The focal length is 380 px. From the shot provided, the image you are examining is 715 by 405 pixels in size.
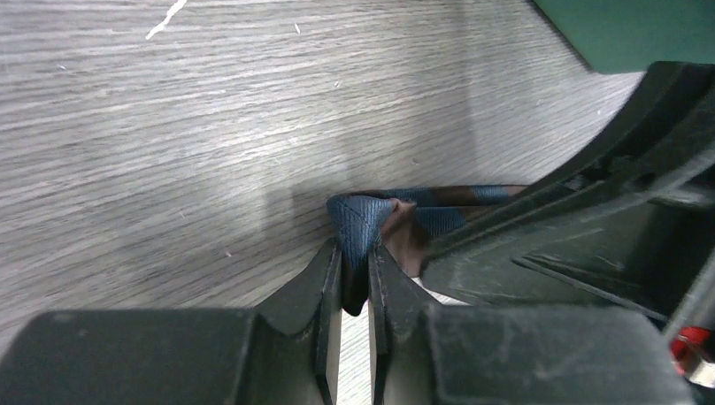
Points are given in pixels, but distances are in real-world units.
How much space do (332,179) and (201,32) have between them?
6.9cm

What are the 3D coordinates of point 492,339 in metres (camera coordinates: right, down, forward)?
(0.011, 0.012, 0.032)

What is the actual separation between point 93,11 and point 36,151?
4.1 centimetres

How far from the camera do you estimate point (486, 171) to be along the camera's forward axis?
217 millimetres

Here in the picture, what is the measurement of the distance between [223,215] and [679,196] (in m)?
0.143

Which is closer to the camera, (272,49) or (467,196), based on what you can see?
(272,49)

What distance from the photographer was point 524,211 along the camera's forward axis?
13.9 cm

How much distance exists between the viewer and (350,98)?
158 mm

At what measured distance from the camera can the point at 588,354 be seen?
0.032m

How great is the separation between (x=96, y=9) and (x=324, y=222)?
0.325 feet

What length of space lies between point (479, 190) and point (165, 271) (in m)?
0.152

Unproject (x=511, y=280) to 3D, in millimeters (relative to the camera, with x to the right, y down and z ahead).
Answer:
(57, 29, 142)

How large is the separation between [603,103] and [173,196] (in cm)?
32.6

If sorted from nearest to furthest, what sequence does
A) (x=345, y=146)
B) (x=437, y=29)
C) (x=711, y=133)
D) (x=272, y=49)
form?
(x=711, y=133)
(x=272, y=49)
(x=345, y=146)
(x=437, y=29)

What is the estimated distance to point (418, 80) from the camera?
0.590 feet

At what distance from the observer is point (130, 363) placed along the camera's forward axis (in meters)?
0.031

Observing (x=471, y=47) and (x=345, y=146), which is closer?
(x=345, y=146)

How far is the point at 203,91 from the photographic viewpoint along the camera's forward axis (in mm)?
123

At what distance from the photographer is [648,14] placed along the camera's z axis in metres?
0.206

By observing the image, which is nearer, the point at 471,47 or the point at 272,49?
the point at 272,49

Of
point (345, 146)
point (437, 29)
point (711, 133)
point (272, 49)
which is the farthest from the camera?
point (437, 29)

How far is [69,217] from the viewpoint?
0.346ft

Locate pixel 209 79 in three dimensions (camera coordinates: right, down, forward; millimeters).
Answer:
(-48, -40, 124)
